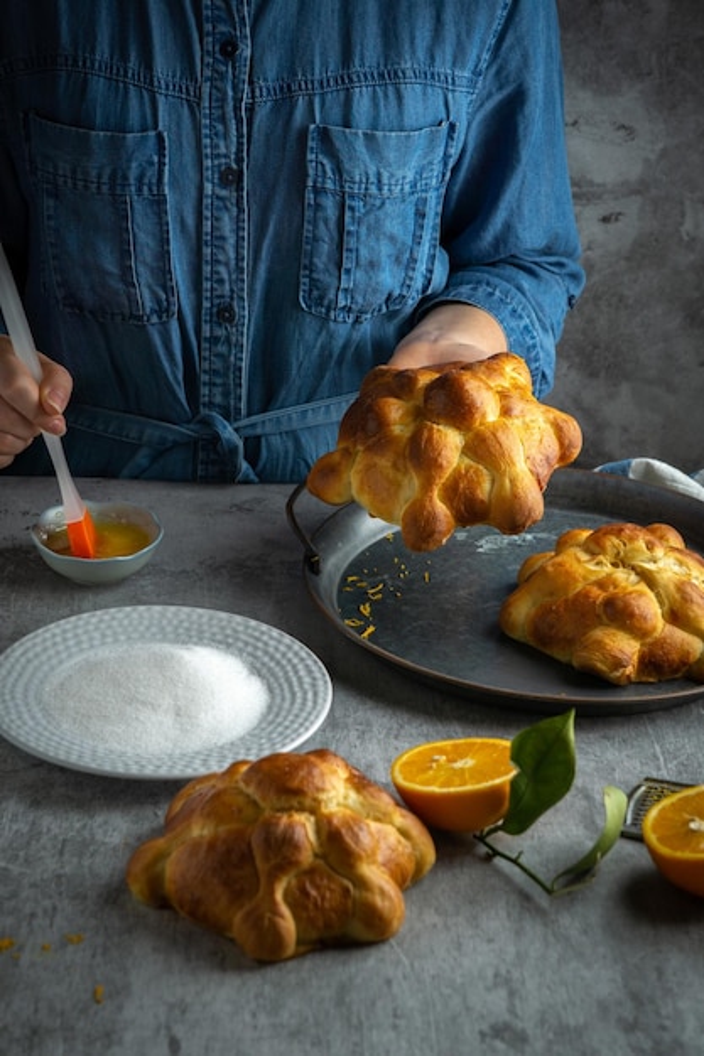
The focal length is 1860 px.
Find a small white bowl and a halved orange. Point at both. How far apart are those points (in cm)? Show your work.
Small white bowl: pixel (98, 564), depth ≈ 133.8 cm
Halved orange: pixel (456, 781), depth ≈ 109.4 cm
Difference in the image plane ≈ 27.3 cm
Depth difference = 133.8 - 109.4 = 24.4 cm
Distance = sqrt(difference in the image plane^2 + depth difference^2) = sqrt(27.3^2 + 24.4^2) = 36.6 cm
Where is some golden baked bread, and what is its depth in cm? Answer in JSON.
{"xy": [286, 854], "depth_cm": 101.4}
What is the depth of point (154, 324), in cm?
151.3
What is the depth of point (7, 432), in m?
1.369
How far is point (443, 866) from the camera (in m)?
1.084
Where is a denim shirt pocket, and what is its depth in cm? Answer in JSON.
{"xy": [103, 220], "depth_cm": 148.5}
